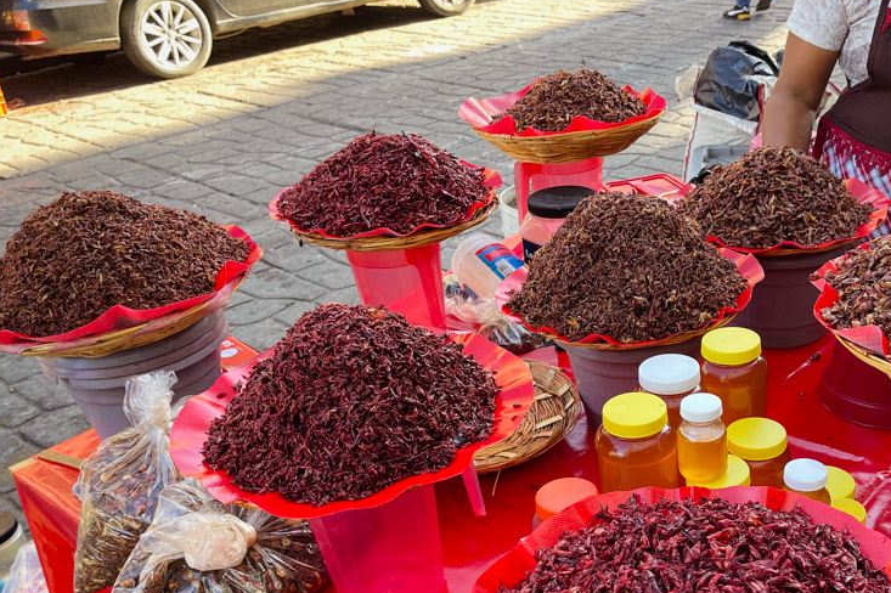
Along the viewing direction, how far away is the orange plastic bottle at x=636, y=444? 3.7 ft.
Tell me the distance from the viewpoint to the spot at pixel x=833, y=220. 4.7 ft.
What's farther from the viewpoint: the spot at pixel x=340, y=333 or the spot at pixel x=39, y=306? The spot at pixel x=39, y=306.
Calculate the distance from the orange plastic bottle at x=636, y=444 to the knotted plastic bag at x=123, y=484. 2.0 ft.
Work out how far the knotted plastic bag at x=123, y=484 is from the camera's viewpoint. 4.0 ft.
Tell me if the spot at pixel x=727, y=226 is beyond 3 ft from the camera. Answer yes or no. Yes.
